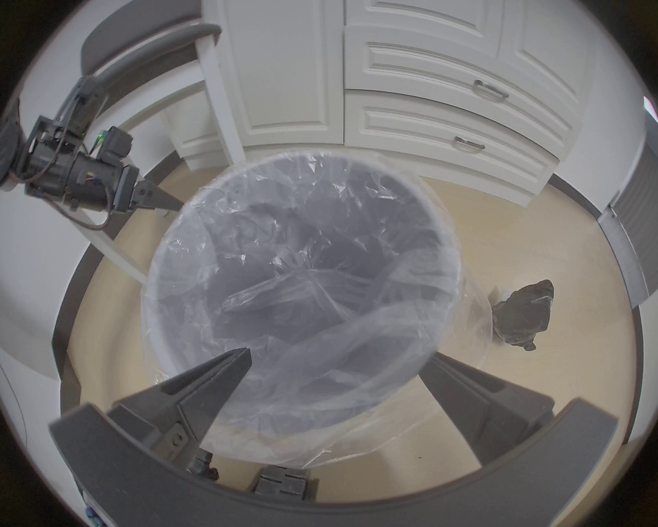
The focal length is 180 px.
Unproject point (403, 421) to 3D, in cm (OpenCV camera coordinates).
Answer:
(12.1, 25.5, 21.8)

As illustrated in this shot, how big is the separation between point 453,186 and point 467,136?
189 mm

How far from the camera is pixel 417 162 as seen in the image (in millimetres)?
526

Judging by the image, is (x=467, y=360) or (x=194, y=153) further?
(x=194, y=153)

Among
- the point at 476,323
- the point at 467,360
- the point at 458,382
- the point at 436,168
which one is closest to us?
the point at 458,382

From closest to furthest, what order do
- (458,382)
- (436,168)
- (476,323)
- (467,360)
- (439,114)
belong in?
(458,382), (467,360), (476,323), (439,114), (436,168)

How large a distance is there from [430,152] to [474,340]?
1.813 ft

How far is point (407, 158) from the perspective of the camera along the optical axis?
523mm

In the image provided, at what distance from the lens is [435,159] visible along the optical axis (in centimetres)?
49.3

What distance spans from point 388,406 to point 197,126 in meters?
1.04

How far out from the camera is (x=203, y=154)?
2.063ft

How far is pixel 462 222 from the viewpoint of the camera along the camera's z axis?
0.44m

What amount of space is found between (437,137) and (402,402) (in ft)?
2.23

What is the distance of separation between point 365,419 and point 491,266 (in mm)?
450

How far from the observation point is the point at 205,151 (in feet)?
1.98

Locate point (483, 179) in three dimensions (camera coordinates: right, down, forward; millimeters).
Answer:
(561, -309, 485)

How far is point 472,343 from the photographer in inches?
10.73

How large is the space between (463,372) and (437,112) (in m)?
0.62

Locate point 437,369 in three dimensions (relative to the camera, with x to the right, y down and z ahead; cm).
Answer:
(5.0, 4.9, 6.8)

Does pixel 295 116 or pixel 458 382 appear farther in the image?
pixel 295 116

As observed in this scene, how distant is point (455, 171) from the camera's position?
19.79 inches

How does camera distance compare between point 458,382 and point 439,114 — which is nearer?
point 458,382

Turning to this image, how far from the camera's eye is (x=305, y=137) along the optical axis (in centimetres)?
53.0
